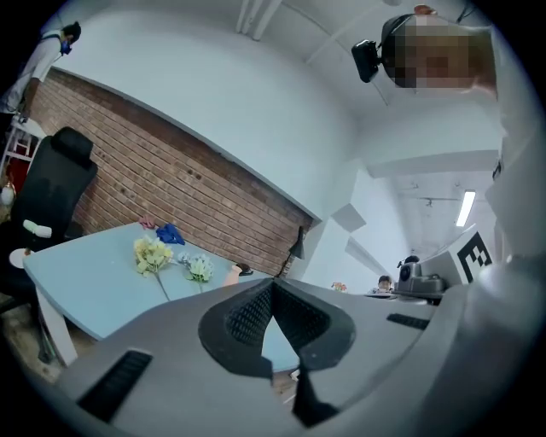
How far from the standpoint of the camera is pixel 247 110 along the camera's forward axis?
79.1cm

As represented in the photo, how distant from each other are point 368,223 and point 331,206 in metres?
0.897

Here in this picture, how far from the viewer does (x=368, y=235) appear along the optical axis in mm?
1535

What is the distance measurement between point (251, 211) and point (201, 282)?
635mm

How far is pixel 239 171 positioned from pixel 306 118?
0.829 meters

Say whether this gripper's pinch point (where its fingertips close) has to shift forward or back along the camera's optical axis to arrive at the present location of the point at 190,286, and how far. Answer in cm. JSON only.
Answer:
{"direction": "forward", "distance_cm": 30.0}

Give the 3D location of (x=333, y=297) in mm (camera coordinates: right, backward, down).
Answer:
(39, -68, 51)

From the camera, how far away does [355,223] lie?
115.6 centimetres

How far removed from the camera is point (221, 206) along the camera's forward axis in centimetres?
90.1

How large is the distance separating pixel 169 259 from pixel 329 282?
136.8 centimetres

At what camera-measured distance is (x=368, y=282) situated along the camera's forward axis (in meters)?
2.093

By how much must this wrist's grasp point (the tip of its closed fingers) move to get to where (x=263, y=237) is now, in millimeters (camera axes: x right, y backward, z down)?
(-76, -949, 127)

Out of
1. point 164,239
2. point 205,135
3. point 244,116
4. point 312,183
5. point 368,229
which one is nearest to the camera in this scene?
point 164,239

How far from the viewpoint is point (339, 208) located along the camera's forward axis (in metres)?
1.048

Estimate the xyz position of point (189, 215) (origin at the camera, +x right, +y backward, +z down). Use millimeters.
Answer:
(-568, -810, -4)

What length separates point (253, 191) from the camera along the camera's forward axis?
3.286 ft

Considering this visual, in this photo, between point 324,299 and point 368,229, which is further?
point 368,229

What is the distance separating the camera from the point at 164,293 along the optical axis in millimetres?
295

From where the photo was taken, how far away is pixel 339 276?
1576 millimetres

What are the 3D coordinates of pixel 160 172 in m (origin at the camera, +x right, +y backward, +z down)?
(-0.760, -0.699, -0.298)

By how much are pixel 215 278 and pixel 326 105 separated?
6.245 ft

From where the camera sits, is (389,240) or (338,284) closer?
(338,284)

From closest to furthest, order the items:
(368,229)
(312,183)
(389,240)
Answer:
1. (312,183)
2. (368,229)
3. (389,240)

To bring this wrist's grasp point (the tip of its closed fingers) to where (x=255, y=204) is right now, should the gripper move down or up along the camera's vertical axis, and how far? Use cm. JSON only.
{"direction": "up", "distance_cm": 14.7}

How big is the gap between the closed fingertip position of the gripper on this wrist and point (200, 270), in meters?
0.496

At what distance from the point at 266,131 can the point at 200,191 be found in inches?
25.94

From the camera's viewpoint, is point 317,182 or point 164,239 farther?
point 317,182
